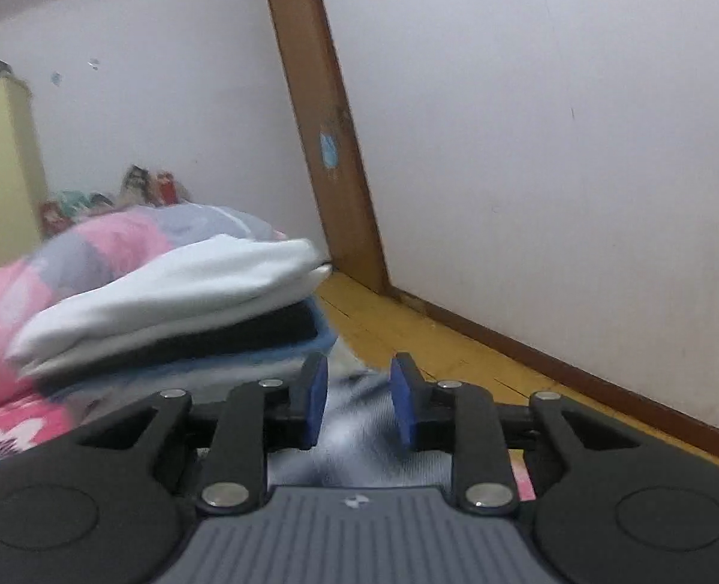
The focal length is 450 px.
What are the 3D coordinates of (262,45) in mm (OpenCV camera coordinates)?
(-635, -1603, 2565)

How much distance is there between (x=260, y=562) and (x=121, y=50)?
3.04 m

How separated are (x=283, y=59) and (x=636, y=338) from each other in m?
2.53

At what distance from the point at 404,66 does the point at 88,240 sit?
120.6 cm

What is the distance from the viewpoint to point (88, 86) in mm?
2183

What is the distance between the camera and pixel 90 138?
7.405ft

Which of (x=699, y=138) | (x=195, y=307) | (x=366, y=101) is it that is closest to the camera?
(x=195, y=307)

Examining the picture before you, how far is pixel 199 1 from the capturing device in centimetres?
233.3

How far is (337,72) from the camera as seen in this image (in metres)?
1.96

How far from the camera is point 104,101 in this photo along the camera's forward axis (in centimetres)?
224.6

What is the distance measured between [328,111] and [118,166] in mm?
1341

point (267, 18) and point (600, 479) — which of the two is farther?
point (267, 18)

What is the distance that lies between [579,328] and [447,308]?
0.73 m

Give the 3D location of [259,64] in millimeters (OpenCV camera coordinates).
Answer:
(-648, -1464, 2585)

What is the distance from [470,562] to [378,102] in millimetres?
1864

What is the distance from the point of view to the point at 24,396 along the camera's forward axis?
2.270 feet

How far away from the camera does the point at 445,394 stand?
3.78 inches

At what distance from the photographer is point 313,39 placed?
1.98 m

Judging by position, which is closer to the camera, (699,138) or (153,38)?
(699,138)

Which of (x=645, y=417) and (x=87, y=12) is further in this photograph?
(x=87, y=12)

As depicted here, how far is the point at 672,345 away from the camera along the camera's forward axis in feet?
2.81

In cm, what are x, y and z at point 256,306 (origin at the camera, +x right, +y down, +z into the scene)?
(-7.3, 1.0, 31.3)

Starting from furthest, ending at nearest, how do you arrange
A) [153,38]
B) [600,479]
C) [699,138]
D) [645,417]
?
1. [153,38]
2. [645,417]
3. [699,138]
4. [600,479]
